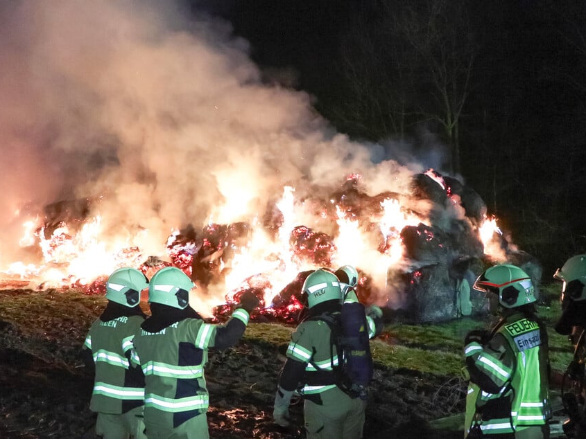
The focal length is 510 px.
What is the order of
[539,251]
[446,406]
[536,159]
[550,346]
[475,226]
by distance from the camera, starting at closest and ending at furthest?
1. [446,406]
2. [550,346]
3. [475,226]
4. [539,251]
5. [536,159]

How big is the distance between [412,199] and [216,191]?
6918 millimetres

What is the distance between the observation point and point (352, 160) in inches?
711

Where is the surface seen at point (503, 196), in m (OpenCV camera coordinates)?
(11.41, -1.23, 27.72)

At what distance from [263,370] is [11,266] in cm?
1542

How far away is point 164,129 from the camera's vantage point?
65.1 feet

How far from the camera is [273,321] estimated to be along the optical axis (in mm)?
13016

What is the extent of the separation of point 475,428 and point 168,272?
2.44m

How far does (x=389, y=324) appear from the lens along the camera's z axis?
1288 centimetres

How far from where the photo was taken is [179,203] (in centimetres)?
1954

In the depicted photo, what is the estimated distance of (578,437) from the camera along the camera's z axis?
138 inches

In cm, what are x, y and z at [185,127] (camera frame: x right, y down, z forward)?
(-407, -351, 1933)

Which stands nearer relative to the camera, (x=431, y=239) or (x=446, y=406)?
(x=446, y=406)

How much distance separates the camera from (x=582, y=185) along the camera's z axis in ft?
80.9

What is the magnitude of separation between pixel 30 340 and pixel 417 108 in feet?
72.5

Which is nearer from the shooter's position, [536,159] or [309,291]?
[309,291]

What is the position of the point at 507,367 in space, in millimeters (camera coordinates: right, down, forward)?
(1372, 947, 3266)

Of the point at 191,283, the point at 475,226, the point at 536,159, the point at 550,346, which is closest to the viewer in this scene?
the point at 191,283

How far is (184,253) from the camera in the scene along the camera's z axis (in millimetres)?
18083

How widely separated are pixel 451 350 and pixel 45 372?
757 cm

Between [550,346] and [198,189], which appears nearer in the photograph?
[550,346]

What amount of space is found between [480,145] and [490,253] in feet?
44.5

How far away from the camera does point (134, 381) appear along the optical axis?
13.8 feet
